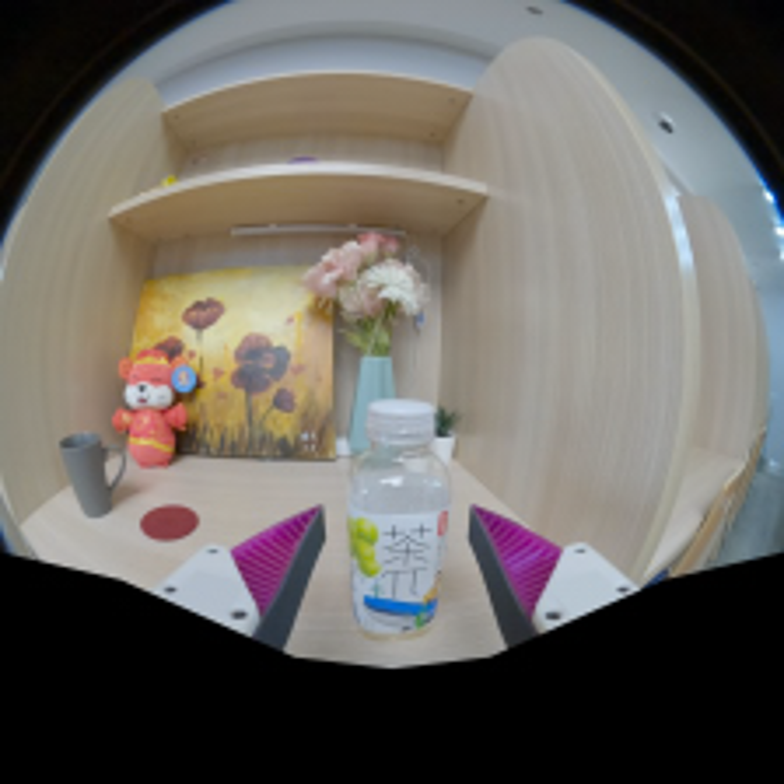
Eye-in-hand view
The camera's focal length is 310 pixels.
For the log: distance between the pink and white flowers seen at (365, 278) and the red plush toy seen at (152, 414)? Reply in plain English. They're about 46.3 cm apart.
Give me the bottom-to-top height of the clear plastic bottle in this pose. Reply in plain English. It stands 17.8 cm high.
